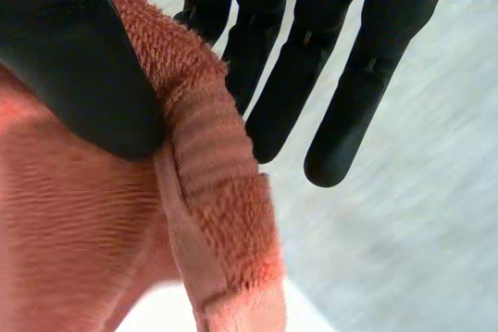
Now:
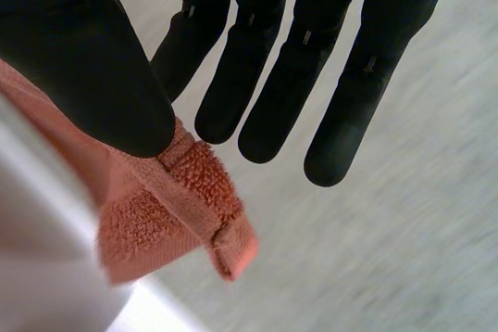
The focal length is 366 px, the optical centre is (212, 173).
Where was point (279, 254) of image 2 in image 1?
[414, 327]
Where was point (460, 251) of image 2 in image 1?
out of view
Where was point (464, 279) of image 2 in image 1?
out of view
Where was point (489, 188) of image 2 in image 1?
out of view
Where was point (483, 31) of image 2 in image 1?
out of view
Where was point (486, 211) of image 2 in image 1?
out of view
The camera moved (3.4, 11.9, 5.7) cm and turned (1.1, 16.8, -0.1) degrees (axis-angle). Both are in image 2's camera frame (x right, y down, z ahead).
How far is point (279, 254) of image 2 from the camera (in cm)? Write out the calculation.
In image 1: (414, 327)
Lens distortion: small
Corrected for the turn = (414, 327) rotated by (-1.1, -16.8, 0.1) degrees = (291, 319)
Disparity in y = 319 - 254 = 65 px
Pixels from centre = 319 - 173 = 146 px
Depth = (focal length × move down - pixels from centre × move ahead) / disparity = (366 × 11.9 - 146 × 5.7) / 65 = (4355.4 - 832.2) / 65 = 3523.2 / 65 = 54.2 cm
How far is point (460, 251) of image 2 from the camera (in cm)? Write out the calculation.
In image 1: out of view, so can't triangulate
Estimated depth ≈ 51.6 cm
